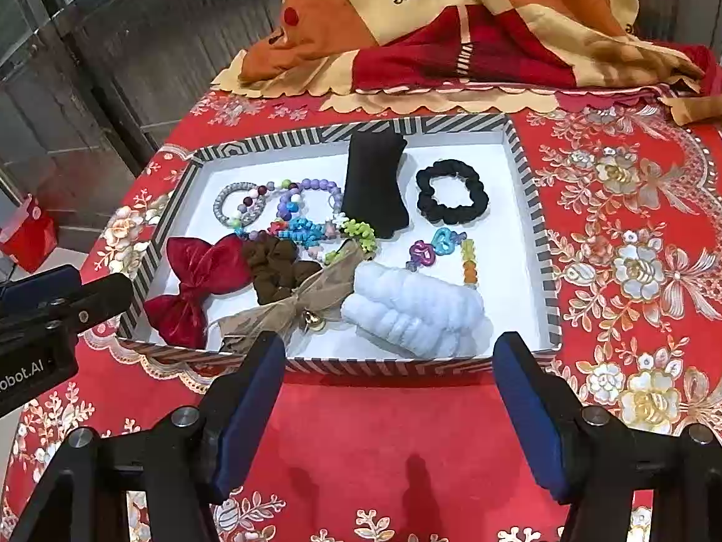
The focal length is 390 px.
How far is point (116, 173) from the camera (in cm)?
116.2
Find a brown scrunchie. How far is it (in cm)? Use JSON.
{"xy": [273, 264], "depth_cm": 28.5}
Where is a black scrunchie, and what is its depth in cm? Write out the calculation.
Position in the image: (436, 212)
Endpoints: (420, 194), (483, 189)
Size in pixels = sqrt((483 - 420)^2 + (194 - 189)^2) = 63 px
True size: about 5.4 cm
Distance from the camera = focal length * true size / size in pixels = 390 * 5.4 / 63 = 33.4 cm
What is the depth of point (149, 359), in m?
0.278
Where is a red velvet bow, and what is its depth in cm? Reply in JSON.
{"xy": [207, 269], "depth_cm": 29.7}
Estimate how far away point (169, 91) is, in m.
0.900
